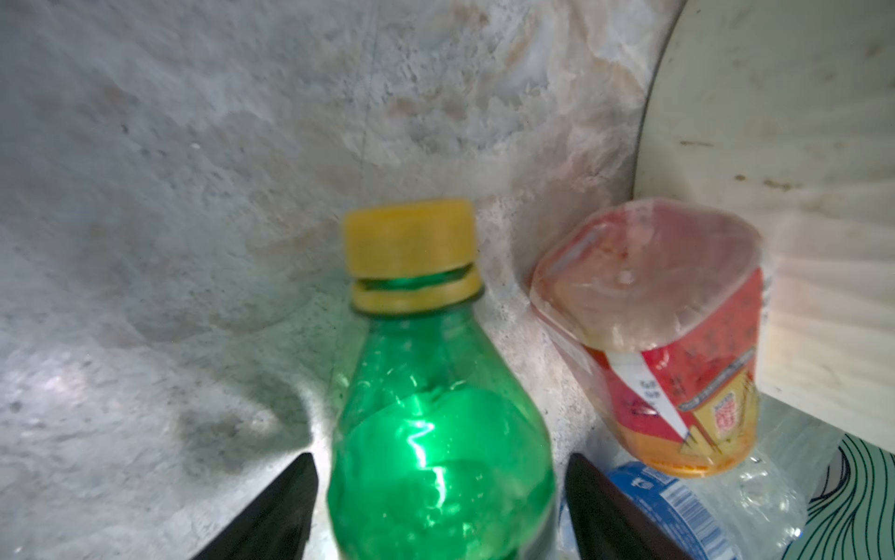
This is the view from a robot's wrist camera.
Would the orange-red labelled bottle seen at (679, 369) have to move leftward in the picture to reach its centre?
yes
For the longest reach from an image edge to the bin seen at (774, 122), should the arm enter from the left or right edge?
left
Would shifting the gripper to the right, as the camera sees it, shrink its sideways misalignment with the orange-red labelled bottle seen at (679, 369)?
yes
